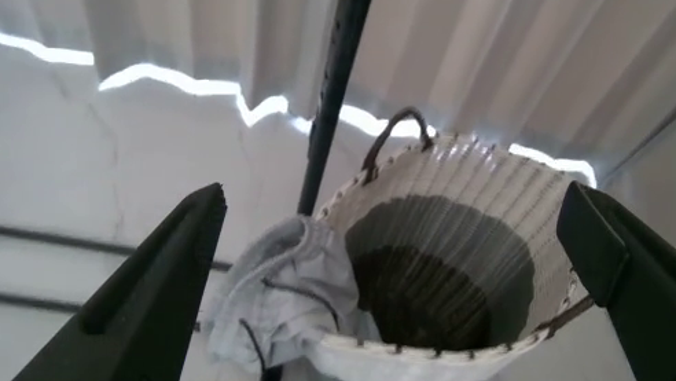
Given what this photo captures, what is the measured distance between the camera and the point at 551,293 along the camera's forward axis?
2.018 ft

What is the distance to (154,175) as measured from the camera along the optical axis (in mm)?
1103

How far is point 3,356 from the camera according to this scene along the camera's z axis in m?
0.777

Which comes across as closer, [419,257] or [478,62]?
[419,257]

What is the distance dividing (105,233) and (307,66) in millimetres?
645

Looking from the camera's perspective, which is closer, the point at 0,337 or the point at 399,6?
the point at 0,337

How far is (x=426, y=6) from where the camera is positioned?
1.128m

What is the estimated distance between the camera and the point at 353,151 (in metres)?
1.303

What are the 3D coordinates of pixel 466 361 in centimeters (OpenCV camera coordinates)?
(13.6, 18.1, 45.9)

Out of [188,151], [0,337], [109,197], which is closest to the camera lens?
[0,337]

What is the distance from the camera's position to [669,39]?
1112 mm

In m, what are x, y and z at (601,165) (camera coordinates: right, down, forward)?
(0.849, -0.081, 1.397)

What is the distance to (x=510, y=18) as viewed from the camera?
1.109 metres

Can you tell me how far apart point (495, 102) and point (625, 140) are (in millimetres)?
428

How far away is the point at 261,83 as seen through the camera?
1.273m

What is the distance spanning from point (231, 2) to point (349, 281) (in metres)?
0.916

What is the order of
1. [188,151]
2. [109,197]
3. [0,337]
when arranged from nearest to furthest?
[0,337] < [109,197] < [188,151]

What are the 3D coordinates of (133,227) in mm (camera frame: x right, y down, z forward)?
(-448, 82, 996)

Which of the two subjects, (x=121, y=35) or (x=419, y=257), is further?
(x=121, y=35)

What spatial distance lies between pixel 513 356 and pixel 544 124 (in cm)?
105.3

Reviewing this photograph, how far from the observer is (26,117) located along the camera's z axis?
113.8cm

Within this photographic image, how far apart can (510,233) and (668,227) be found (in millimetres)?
495

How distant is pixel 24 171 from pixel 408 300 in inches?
35.93
